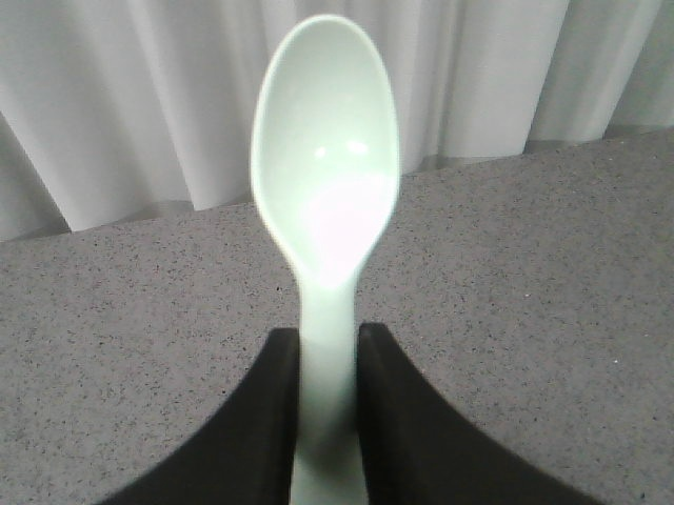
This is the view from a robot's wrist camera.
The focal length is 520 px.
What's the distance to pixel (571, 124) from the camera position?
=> ~27.3 inches.
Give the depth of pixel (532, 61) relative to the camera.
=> ~22.9 inches.
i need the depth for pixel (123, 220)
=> ~26.0 inches.
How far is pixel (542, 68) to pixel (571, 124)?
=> ~5.6 inches.
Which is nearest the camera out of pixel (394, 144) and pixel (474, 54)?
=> Pixel (394, 144).
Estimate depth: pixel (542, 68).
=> ~23.0 inches.
